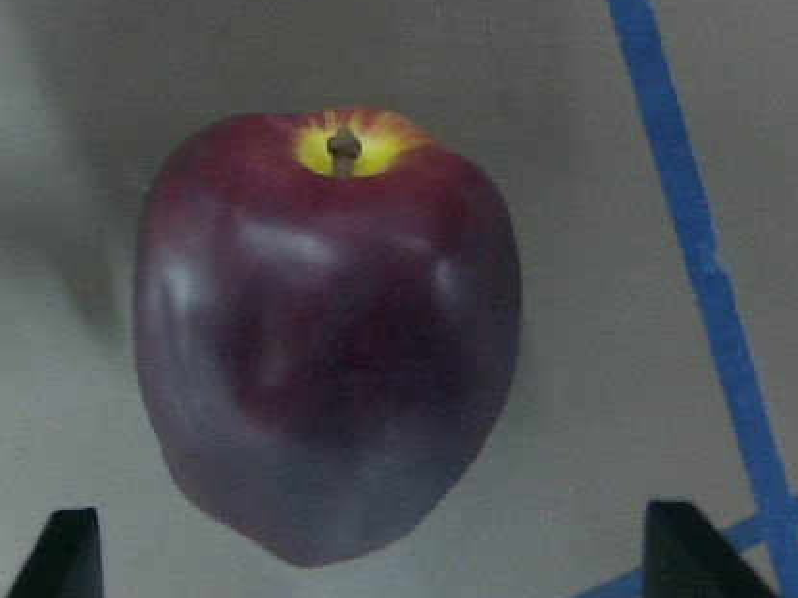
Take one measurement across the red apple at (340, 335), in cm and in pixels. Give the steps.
Real size ≈ 7.0 cm
Edges: (135, 344), (517, 329)
Apparent size = sqrt((517 - 135)^2 + (344 - 329)^2) = 382 px
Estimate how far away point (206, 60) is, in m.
0.199
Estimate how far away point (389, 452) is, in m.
0.153
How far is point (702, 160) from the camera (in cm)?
22.1
